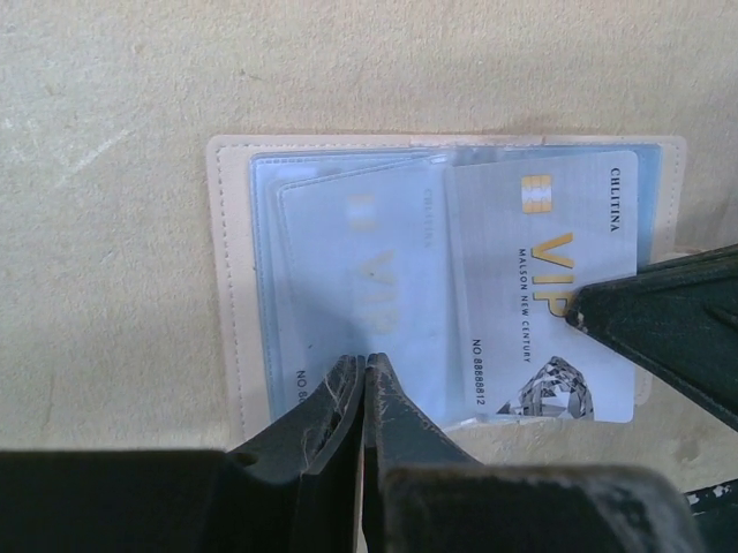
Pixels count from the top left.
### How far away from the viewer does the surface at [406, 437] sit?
roughly 8.2 cm

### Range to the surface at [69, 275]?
roughly 14.0 cm

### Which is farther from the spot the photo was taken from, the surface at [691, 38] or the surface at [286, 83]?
the surface at [691, 38]

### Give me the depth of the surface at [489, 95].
roughly 15.2 cm

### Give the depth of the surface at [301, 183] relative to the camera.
roughly 14.6 cm

